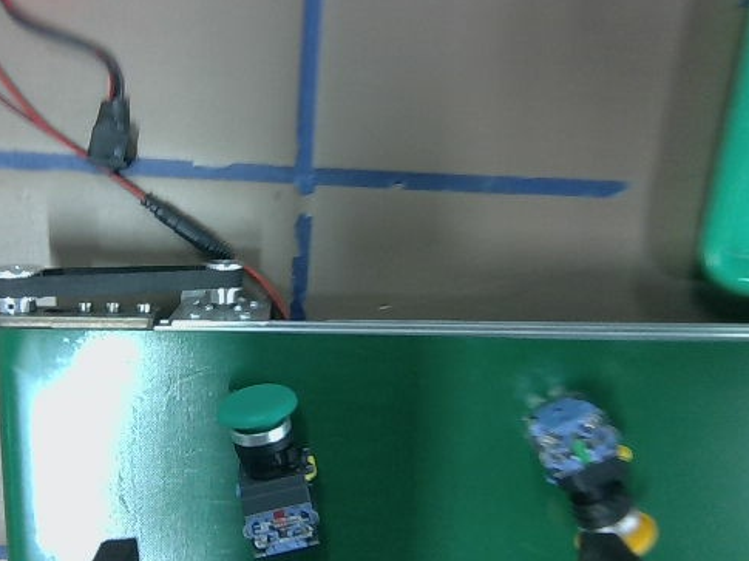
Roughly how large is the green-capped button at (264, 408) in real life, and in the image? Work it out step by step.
Actual size: about 3.7 cm
Opposite edges: (220, 408), (294, 408)
Apparent size = 294 - 220 = 74 px
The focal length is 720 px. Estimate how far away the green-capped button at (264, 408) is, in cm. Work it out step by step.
Depth = focal length * actual size / apparent size = 720 * 3.7 / 74 = 36.0 cm
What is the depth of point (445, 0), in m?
0.389
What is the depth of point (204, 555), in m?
0.367
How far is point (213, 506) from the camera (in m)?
0.363
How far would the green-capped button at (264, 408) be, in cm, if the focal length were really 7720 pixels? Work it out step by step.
Depth = focal length * actual size / apparent size = 7720 * 3.7 / 74 = 386.0 cm
